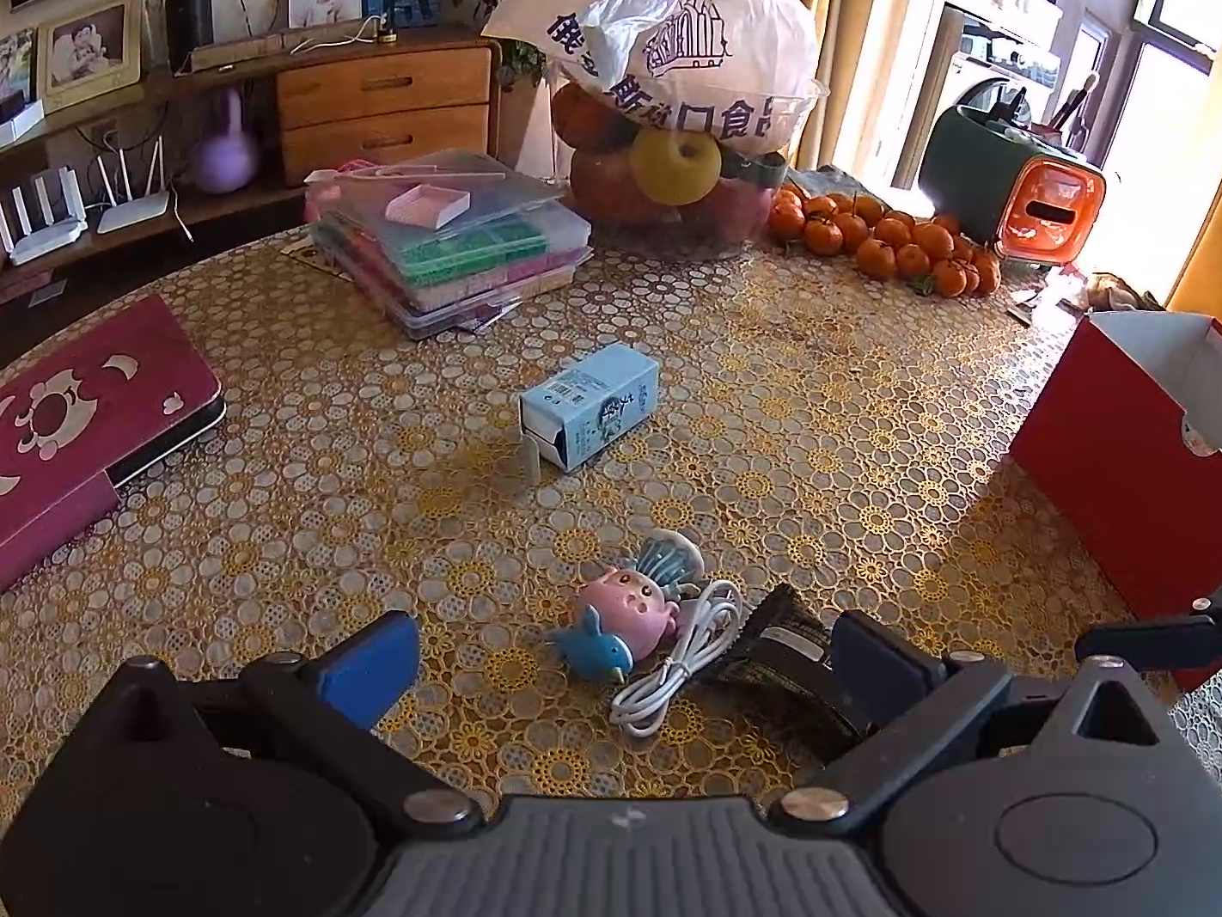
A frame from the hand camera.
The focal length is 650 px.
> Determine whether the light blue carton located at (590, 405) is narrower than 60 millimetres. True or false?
true
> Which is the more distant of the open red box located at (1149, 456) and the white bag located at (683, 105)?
white bag
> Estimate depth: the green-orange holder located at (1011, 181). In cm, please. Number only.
51.0
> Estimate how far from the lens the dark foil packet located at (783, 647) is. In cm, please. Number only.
22.5
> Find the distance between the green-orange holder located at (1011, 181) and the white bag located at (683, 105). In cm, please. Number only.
36.8
